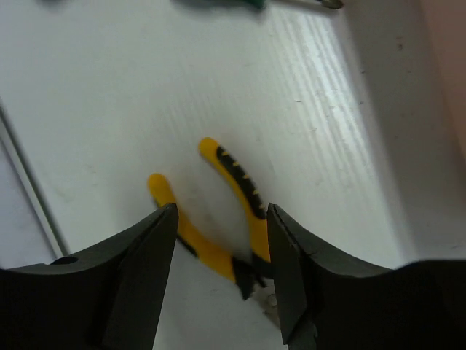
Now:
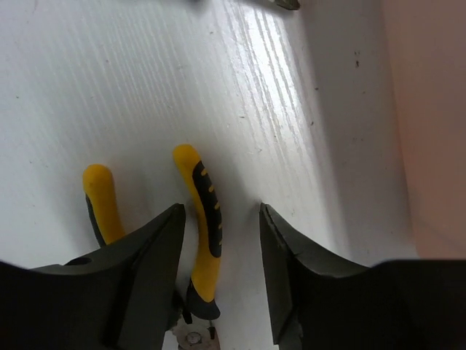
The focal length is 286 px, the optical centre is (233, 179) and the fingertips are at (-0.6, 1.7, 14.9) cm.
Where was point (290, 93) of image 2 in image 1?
[339, 78]
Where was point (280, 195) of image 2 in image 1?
[335, 169]
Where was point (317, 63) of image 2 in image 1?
[361, 51]
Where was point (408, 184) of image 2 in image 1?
[463, 151]
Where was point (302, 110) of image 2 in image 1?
[351, 91]
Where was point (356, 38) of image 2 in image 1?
[397, 25]
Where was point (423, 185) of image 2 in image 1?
out of view
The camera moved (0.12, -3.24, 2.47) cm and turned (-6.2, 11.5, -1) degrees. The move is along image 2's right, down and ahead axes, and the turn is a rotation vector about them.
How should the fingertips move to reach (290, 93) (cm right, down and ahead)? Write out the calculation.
Match in image 1: (339, 78)
Lens distortion: small
Corrected for the turn = (339, 78) rotated by (6.2, -11.5, 1) degrees = (283, 50)
Parallax in y = 50 - 93 = -43 px
Pixels from centre = 50 - 179 = -129 px
Depth = (focal length × move down - pixels from centre × move ahead) / parallax = (286 × (-3.24) - (-129) × 2.47) / (-43) = (-926.64 - (-318.63)) / (-43) = -608.01 / (-43) = 14.1 cm
Right of the camera = (x - centre x) × depth / focal length = (290 - 233) × 14.1 / 286 = 2.8 cm
Down from the camera = (y - centre y) × depth / focal length = (93 - 179) × 14.1 / 286 = -4.2 cm
Offset = (right, down, depth) - fingertips = (2.8, -4.2, 14.1) - (-0.6, 1.7, 14.9) = (3.4, -5.9, -0.8) cm
Between the fingers? no
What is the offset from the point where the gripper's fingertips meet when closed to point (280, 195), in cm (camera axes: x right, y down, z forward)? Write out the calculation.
Match in image 1: (335, 169)
Lens distortion: small
Corrected for the turn = (335, 169) rotated by (6.2, -11.5, 1) degrees = (275, 140)
Parallax in y = 140 - 195 = -55 px
Pixels from centre = 140 - 179 = -39 px
Depth = (focal length × move down - pixels from centre × move ahead) / parallax = (286 × (-3.24) - (-39) × 2.47) / (-55) = (-926.64 - (-96.33)) / (-55) = -830.31 / (-55) = 15.1 cm
Right of the camera = (x - centre x) × depth / focal length = (280 - 233) × 15.1 / 286 = 2.5 cm
Down from the camera = (y - centre y) × depth / focal length = (195 - 179) × 15.1 / 286 = 0.8 cm
Offset = (right, down, depth) - fingertips = (2.5, 0.8, 15.1) - (-0.6, 1.7, 14.9) = (3.1, -0.9, 0.2) cm
Between the fingers? maybe
